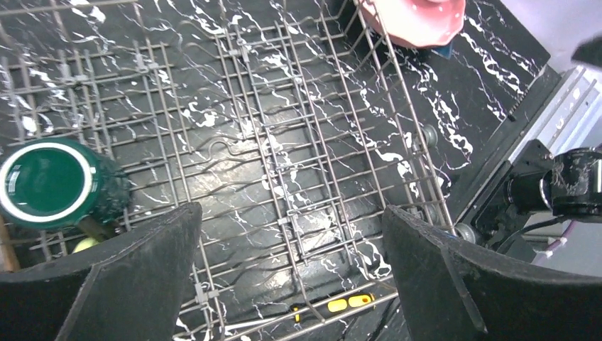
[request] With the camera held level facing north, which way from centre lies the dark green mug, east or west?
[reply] west
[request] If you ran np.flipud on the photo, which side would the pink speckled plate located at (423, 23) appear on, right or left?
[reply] right
